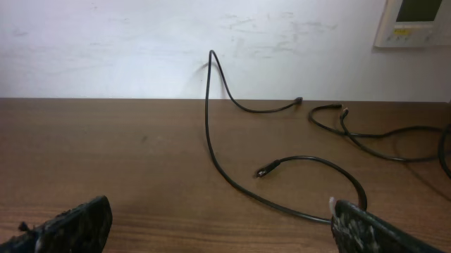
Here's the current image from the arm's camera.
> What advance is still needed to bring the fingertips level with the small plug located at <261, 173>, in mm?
Roughly 218 millimetres ahead of the tips.
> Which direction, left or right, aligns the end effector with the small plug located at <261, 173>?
I'm going with right.
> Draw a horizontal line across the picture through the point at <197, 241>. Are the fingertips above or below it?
The fingertips appear above the point at <197, 241> in the picture.
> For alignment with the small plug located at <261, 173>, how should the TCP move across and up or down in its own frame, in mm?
Move the gripper 56 millimetres right and 141 millimetres down.
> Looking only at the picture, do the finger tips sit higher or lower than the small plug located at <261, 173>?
In the picture, the finger tips appear lower than the small plug located at <261, 173>.
